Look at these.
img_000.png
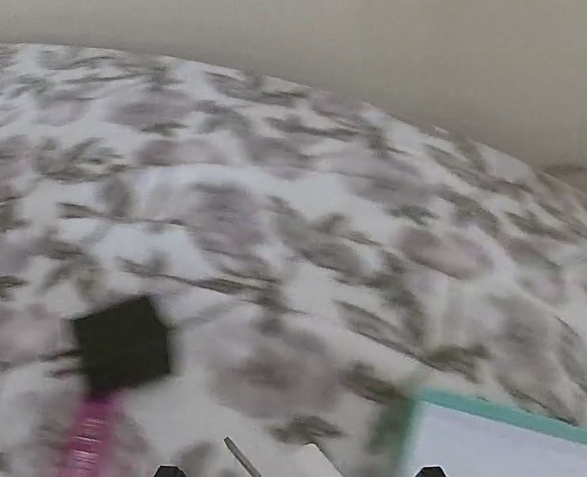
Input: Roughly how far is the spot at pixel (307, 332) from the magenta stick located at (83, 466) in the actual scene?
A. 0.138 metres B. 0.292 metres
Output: A
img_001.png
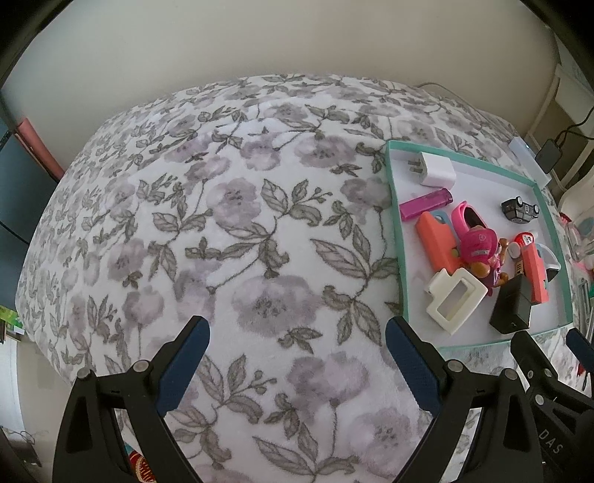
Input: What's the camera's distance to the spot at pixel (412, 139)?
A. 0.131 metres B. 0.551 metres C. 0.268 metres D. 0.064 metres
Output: C
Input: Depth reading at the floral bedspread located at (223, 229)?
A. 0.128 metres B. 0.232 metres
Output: B
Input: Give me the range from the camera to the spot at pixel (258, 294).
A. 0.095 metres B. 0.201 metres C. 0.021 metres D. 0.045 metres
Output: B
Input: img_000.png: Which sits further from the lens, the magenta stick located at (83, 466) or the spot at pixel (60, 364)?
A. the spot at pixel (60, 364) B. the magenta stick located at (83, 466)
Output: A
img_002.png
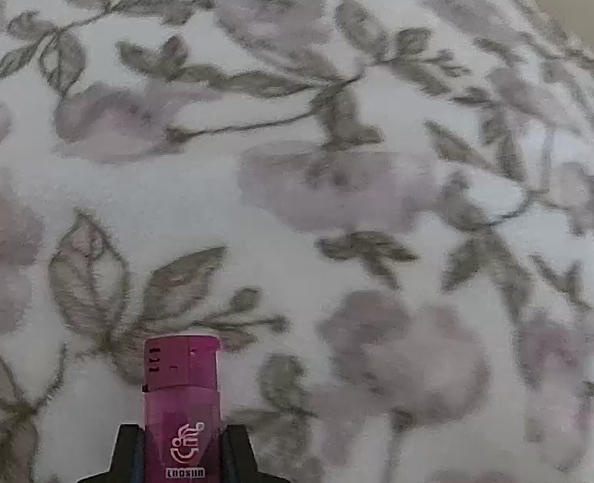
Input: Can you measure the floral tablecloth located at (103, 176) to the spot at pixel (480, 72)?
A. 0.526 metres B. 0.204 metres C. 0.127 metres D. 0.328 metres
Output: B
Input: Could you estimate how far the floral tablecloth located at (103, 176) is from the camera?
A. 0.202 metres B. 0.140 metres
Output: B
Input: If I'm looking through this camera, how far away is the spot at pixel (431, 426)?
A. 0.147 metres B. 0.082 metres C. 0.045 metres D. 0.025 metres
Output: A
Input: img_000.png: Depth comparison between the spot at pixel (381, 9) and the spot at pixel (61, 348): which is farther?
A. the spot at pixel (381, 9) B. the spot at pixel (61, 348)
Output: A
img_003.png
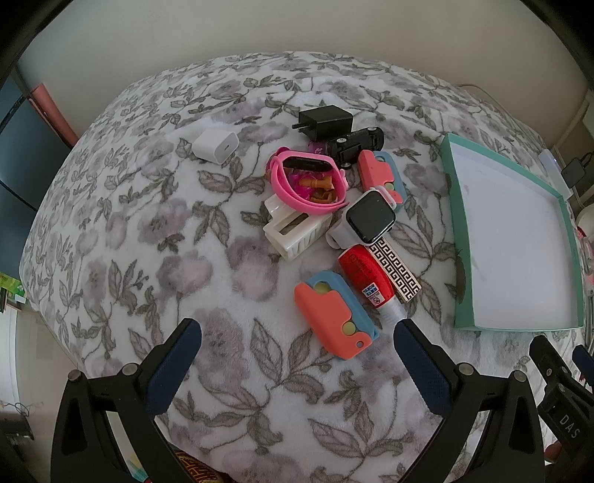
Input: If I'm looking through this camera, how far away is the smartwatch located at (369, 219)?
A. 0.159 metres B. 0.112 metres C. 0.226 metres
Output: A
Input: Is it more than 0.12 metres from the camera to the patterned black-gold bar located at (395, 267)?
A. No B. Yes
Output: B
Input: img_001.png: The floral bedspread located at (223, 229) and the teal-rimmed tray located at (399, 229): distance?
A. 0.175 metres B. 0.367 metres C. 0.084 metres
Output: A
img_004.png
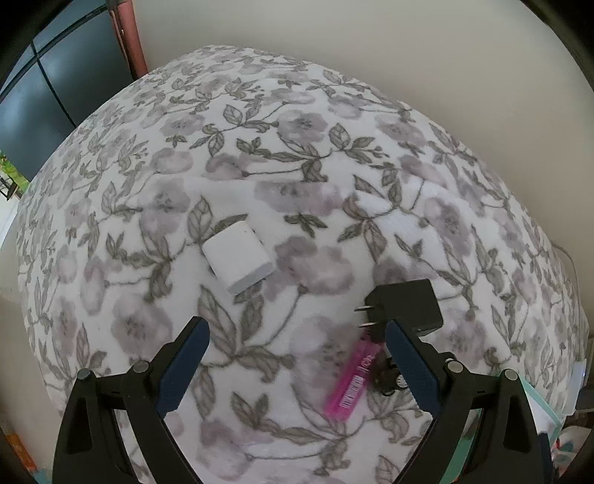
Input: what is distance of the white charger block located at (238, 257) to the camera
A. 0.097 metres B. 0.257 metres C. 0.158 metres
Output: C
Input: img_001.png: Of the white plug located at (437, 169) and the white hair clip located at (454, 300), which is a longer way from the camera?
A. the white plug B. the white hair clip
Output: A
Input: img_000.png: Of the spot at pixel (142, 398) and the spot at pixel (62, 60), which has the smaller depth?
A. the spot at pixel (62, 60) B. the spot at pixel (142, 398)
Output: B
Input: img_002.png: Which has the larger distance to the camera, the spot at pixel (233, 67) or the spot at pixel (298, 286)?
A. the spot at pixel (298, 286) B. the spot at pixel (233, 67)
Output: B
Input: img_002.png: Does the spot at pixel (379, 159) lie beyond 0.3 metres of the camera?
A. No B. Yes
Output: A
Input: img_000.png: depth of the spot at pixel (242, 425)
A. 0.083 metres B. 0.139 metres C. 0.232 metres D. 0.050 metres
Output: C
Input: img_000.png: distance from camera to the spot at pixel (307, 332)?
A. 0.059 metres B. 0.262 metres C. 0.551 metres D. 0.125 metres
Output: B
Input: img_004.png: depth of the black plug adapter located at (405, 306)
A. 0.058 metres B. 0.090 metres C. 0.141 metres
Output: C
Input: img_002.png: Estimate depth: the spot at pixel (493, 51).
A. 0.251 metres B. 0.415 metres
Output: A
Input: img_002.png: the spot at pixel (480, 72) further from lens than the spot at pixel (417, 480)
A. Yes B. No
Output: A
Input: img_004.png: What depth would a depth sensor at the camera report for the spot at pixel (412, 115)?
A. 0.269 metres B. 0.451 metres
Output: A
